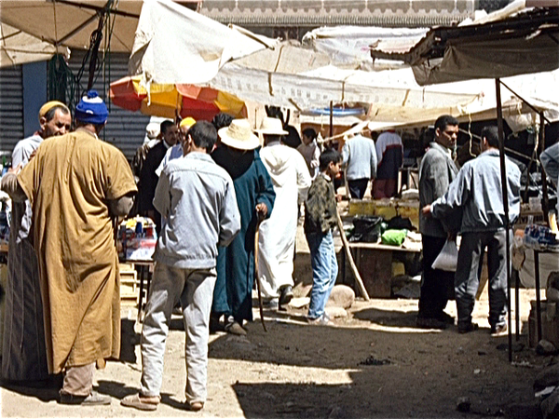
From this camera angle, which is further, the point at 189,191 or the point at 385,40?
the point at 385,40

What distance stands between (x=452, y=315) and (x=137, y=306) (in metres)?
3.36

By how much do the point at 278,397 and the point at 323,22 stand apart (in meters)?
16.4

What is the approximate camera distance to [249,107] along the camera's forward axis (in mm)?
19078

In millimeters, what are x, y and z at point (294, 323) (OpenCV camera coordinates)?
(156, 1155, 9625)

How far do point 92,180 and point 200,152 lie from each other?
74 cm

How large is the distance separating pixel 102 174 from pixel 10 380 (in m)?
1.67

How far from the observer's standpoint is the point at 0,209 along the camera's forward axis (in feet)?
24.4

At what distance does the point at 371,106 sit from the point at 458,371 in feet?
30.5

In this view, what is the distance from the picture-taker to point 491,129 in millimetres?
8914

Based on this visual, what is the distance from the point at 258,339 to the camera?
28.7ft

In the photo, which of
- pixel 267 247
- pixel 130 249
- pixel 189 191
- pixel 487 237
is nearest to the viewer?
pixel 189 191

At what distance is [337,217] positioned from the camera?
984cm

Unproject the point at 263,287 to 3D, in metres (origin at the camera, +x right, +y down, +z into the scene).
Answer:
(-0.18, 0.85, 10.40)

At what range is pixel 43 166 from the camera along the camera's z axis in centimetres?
590

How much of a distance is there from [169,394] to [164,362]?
1.01m

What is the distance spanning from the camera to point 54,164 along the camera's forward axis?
5.88 meters

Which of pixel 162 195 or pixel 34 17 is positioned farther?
pixel 34 17

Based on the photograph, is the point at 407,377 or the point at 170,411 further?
the point at 407,377

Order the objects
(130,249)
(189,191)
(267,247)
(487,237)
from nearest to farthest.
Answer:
(189,191)
(130,249)
(487,237)
(267,247)

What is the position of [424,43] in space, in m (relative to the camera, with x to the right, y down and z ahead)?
(1.08, -1.24, 7.07)

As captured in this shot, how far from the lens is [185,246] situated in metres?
5.93

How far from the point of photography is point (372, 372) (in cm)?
747
